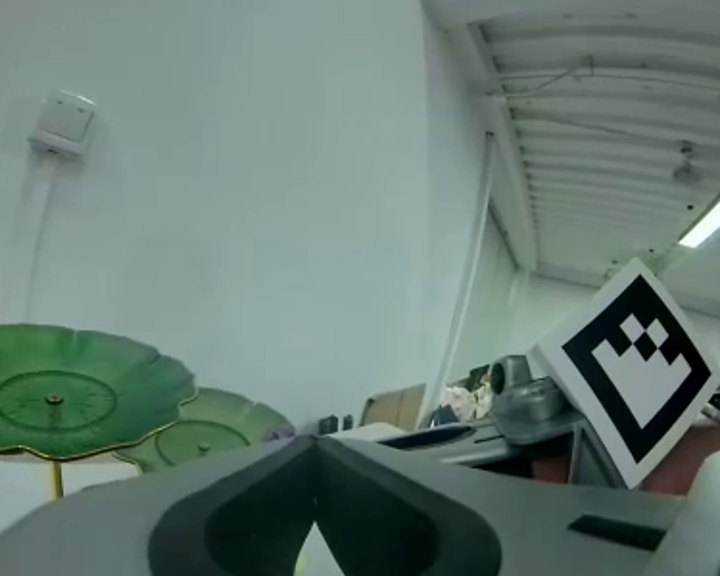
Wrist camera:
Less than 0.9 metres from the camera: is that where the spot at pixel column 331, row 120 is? Yes.
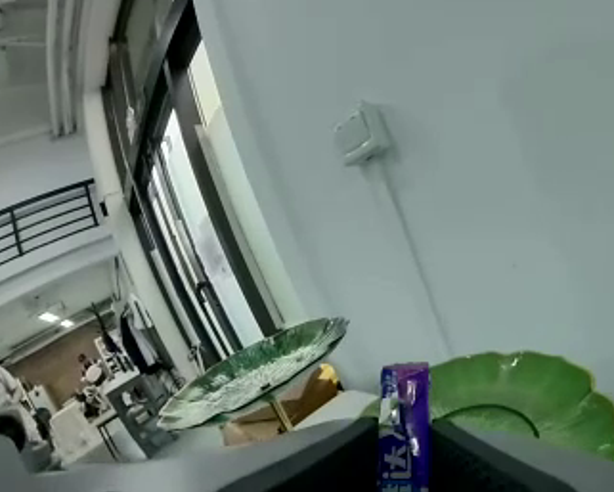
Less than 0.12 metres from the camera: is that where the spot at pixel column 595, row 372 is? No.
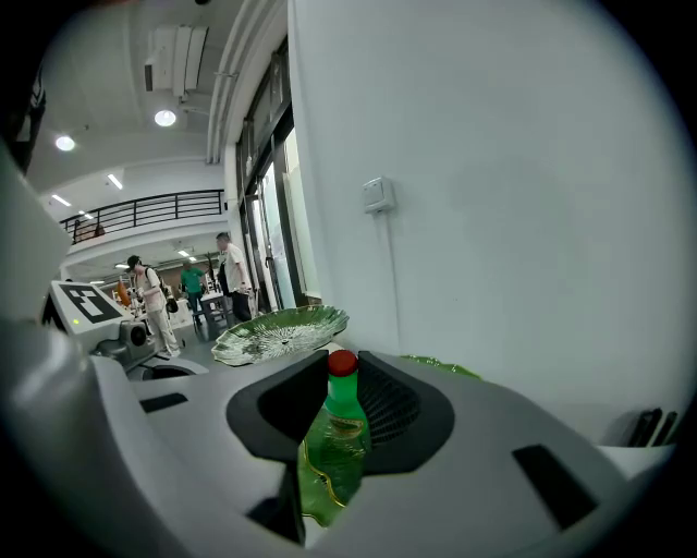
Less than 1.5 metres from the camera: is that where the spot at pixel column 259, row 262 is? No.
